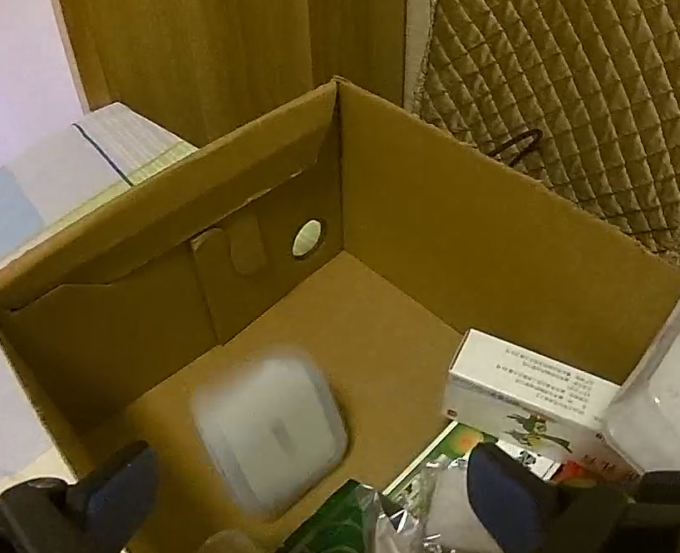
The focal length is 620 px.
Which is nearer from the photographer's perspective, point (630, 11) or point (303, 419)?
point (303, 419)

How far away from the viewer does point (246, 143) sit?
28.9 cm

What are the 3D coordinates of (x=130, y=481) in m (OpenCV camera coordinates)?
(-0.043, 0.042, 0.119)

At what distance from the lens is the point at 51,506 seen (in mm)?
84

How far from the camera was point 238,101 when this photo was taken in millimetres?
693

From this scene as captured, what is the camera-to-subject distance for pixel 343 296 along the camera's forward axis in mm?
383

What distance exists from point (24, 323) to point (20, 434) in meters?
0.111

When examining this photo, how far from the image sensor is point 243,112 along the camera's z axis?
70.7 cm

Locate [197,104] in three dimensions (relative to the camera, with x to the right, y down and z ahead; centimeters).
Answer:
(-15.4, -18.9, 64.7)

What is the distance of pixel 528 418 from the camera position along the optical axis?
0.258 metres

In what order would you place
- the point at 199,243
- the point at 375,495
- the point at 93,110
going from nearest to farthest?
1. the point at 375,495
2. the point at 199,243
3. the point at 93,110

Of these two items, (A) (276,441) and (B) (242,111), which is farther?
(B) (242,111)

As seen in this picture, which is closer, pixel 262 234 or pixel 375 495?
pixel 375 495

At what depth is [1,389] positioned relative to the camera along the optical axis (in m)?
0.339

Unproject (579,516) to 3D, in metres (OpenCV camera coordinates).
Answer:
(0.037, 0.036, 0.084)

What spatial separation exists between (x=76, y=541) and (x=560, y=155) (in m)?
0.721

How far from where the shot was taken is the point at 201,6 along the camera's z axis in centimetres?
58.0

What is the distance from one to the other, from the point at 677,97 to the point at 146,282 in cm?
55.6

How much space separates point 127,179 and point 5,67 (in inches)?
14.36

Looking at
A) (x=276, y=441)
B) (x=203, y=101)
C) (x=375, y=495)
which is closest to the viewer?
(x=375, y=495)

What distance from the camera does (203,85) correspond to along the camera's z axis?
64.0 cm

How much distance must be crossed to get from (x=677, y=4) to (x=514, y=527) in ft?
1.978

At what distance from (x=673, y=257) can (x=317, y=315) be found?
0.485 metres
